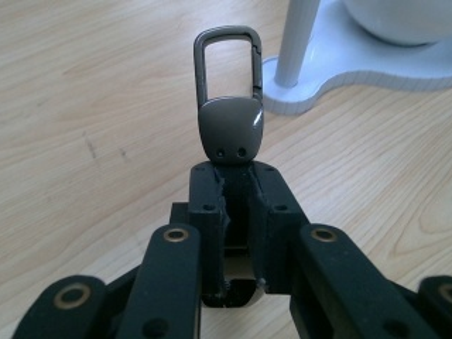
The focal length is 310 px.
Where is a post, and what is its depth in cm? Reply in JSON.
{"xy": [295, 43], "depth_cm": 22.3}
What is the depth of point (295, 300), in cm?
7.5
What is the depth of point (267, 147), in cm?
24.1
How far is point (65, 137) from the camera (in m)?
0.251
